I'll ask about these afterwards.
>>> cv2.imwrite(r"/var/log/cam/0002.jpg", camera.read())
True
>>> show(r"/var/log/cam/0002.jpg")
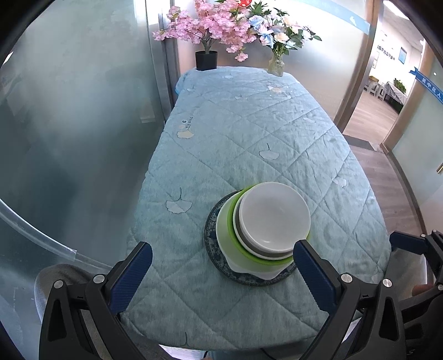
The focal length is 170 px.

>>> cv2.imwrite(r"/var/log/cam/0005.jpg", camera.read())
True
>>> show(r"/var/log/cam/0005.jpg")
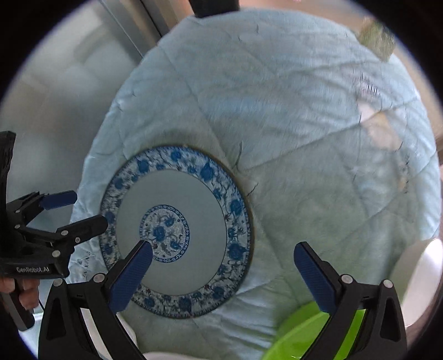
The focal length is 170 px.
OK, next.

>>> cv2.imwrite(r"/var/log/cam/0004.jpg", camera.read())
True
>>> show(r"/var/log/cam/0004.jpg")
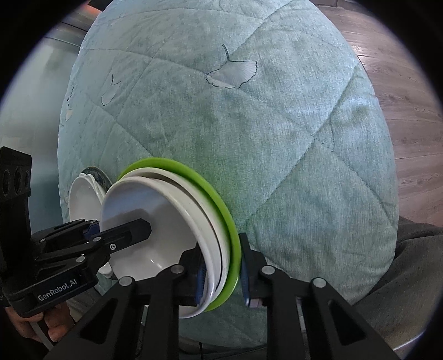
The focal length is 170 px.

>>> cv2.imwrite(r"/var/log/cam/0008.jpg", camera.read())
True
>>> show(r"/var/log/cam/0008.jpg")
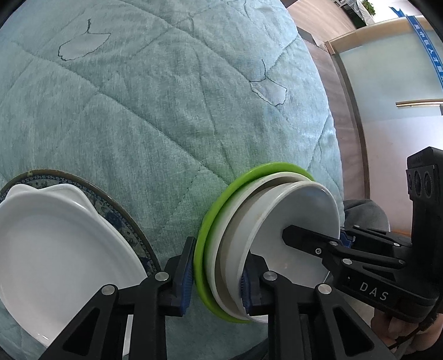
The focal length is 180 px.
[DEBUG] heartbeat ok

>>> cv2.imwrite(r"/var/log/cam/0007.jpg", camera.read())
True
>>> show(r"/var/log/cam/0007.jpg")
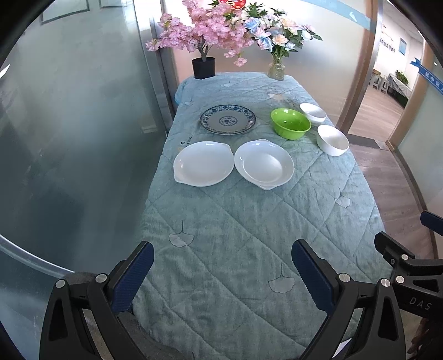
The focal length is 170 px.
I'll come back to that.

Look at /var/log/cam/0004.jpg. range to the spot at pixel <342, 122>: 99 mm
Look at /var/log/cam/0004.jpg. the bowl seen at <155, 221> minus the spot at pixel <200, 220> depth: 56 mm
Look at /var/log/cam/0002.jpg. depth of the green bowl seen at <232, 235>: 233 mm
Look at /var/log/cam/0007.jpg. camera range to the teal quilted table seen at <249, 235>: 330 mm
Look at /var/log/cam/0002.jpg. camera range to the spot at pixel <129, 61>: 660 mm
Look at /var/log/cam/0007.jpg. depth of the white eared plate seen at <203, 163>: 447 mm
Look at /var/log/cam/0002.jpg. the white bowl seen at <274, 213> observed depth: 232 mm
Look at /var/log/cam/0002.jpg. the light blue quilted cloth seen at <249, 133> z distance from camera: 472 mm
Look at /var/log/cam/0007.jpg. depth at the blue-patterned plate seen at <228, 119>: 567 mm
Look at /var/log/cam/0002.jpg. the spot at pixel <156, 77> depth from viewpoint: 911 mm
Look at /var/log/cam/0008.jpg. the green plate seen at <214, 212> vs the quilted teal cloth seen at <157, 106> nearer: The green plate
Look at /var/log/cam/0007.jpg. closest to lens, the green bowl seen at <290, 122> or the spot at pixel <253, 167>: The spot at pixel <253, 167>
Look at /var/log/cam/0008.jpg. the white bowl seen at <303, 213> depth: 145 mm
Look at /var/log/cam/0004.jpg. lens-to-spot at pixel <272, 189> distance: 124 mm
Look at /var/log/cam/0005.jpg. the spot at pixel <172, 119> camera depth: 194 mm
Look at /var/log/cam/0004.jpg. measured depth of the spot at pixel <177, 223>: 135 mm
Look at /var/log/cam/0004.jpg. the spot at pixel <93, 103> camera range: 204 mm
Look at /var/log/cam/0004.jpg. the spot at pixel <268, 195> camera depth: 126 mm
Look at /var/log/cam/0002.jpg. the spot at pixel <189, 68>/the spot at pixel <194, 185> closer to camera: The spot at pixel <194, 185>
